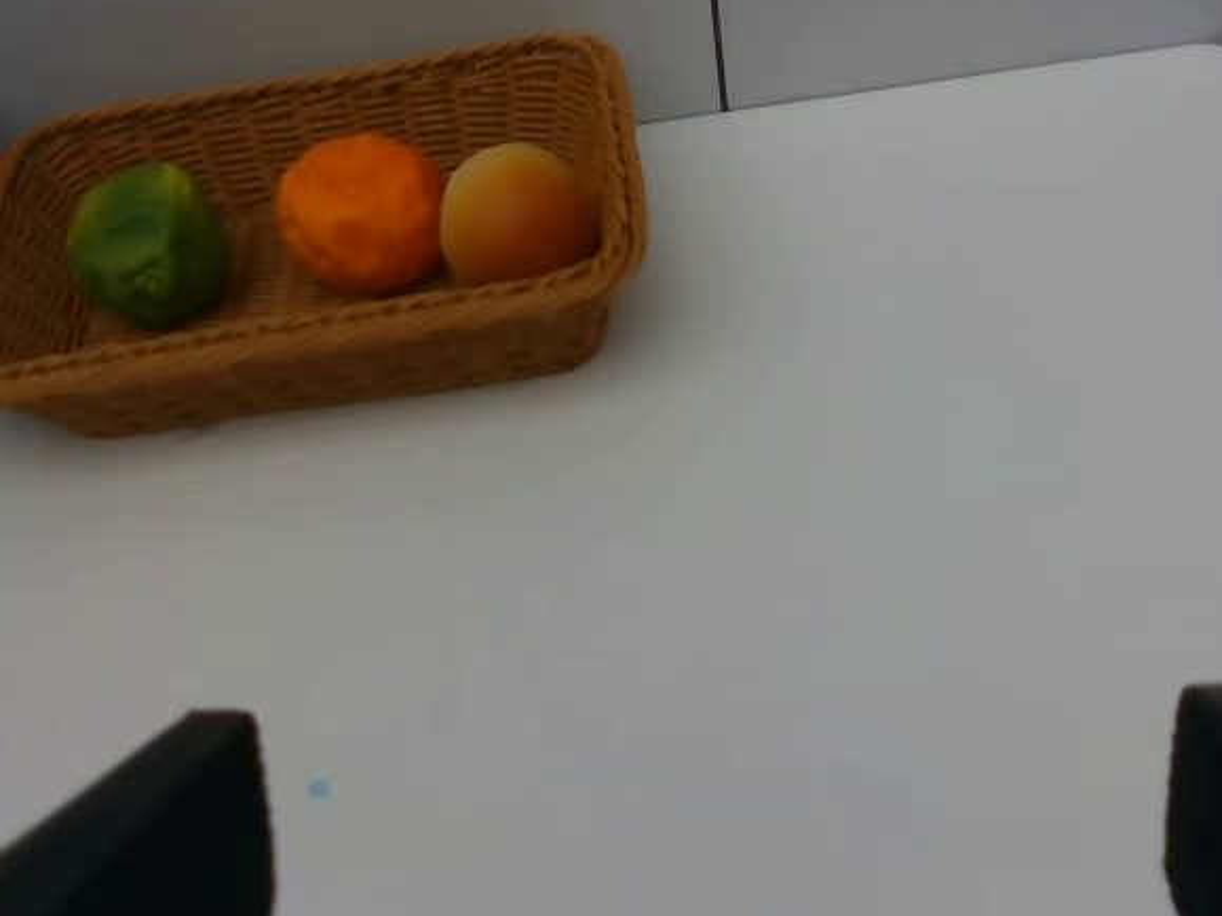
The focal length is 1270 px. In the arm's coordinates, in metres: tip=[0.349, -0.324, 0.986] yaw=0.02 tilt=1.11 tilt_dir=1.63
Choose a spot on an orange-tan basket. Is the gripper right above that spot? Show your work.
Orange-tan basket: at (317, 376)
Spot straight below the gripper: below the image
Error right in the image ≈ -0.172 m
Error up in the image ≈ 0.311 m
Image right, in the arm's axes = (cos(yaw), sin(yaw)) = (cos(0.02), sin(0.02)) = (1.000, 0.020)
Image up, in the arm's axes = (-sin(yaw), cos(yaw)) = (-0.020, 1.000)
Move = error right × image right + error up × image up = -0.172 × (1.000, 0.020) + 0.311 × (-0.020, 1.000) = (-0.178, 0.308) m
Goal = tip + move = (0.349, -0.324) + (-0.178, 0.308) = (0.171, -0.016) m
Length of the move = √((-0.178)² + 0.308²) = 0.356 m
Lined up (within 0.02 m)? 0.356 ≥ 0.02, so no
